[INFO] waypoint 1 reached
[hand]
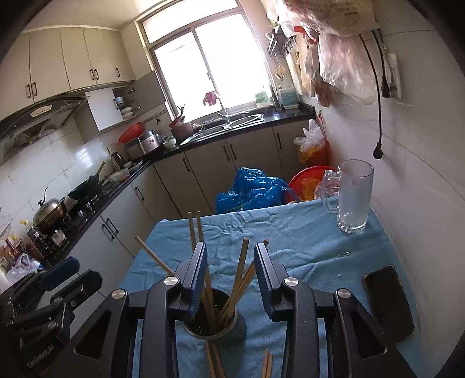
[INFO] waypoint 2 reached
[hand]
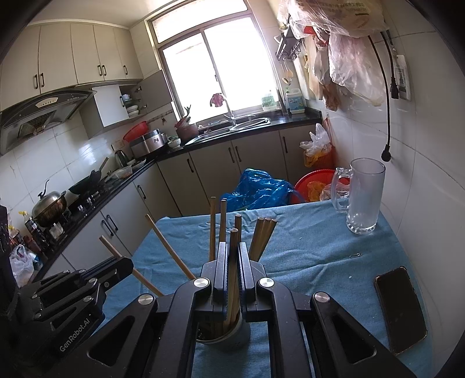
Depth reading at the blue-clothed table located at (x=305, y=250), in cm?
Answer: 34.3 cm
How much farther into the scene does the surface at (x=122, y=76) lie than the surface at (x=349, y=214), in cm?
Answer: 89.8 cm
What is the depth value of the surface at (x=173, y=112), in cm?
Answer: 176.9 cm
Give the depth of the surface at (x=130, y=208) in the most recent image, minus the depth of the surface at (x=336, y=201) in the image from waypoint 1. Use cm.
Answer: 74.3 cm
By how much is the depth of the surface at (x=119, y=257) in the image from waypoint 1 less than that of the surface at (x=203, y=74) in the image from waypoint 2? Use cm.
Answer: 56.1 cm
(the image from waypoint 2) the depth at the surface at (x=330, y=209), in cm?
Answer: 41.7 cm
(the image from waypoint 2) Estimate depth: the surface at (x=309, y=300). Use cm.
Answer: 6.2 cm
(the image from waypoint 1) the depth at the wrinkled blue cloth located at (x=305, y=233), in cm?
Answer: 39.9 cm
